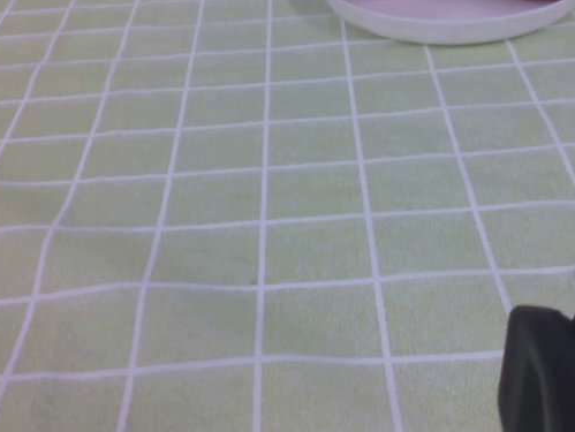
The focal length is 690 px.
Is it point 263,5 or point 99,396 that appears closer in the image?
point 99,396

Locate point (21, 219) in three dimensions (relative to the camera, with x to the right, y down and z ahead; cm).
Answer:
(-14.1, 0.2, 37.2)

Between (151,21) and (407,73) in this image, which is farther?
(151,21)

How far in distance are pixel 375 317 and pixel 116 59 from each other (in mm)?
300

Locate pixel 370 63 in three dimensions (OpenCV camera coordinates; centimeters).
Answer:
(5.4, -9.9, 45.0)

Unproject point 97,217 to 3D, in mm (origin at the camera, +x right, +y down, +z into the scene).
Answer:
(-100, 1, 368)

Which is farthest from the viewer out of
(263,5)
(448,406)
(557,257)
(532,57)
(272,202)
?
(263,5)

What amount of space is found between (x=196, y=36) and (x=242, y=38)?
0.120 ft

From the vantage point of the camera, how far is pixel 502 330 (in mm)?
282

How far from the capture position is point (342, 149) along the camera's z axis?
38.6 cm

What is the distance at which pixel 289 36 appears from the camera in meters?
0.492

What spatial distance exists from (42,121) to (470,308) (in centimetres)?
29.6

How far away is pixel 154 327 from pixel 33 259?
84 mm

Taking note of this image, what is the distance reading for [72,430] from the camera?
27.2cm

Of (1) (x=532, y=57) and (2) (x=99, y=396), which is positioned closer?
(2) (x=99, y=396)

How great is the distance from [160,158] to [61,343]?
0.133 meters

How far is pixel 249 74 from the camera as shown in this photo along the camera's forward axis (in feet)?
1.506

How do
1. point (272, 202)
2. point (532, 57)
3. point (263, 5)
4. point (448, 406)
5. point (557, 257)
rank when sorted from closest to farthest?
point (448, 406)
point (557, 257)
point (272, 202)
point (532, 57)
point (263, 5)

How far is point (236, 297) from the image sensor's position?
1.026 feet

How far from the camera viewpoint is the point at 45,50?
0.522 m

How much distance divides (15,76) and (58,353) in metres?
0.268

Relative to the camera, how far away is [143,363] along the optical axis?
0.292 meters

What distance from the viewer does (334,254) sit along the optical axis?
1.069ft
